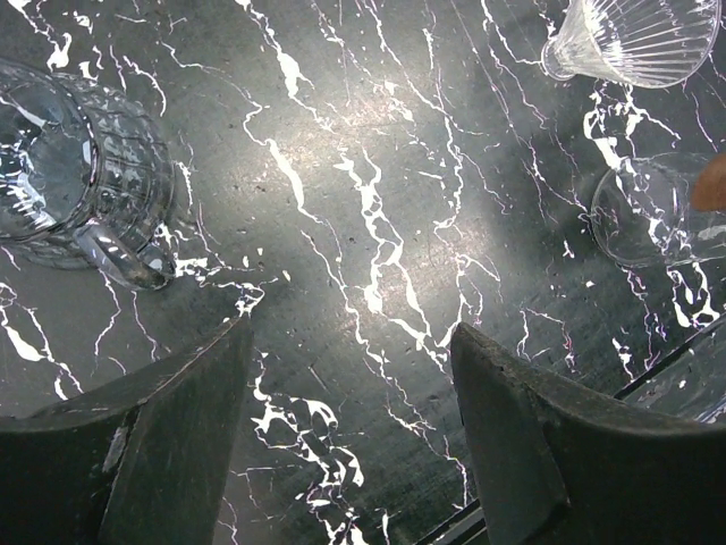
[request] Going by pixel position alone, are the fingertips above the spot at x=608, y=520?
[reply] yes
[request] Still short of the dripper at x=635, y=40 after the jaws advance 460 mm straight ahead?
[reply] no
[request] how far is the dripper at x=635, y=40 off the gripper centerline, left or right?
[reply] right by 8.5 in
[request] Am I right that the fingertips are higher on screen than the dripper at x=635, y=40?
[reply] no
